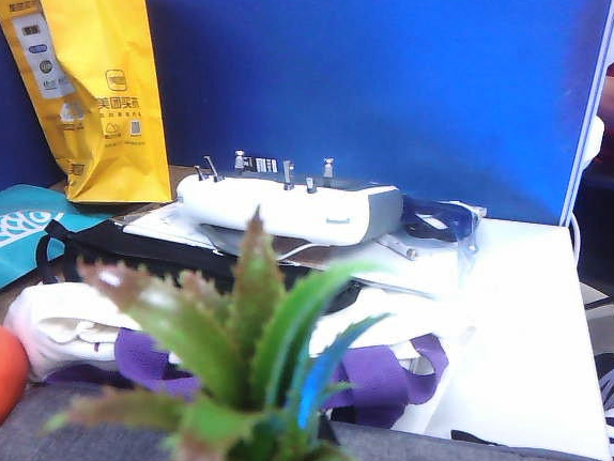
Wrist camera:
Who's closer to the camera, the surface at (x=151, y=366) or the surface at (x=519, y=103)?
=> the surface at (x=151, y=366)
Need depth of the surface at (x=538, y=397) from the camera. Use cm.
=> approx. 30.8 centimeters
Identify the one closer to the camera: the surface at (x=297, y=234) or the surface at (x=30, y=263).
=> the surface at (x=297, y=234)
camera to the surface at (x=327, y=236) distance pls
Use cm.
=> approx. 33.8 centimeters
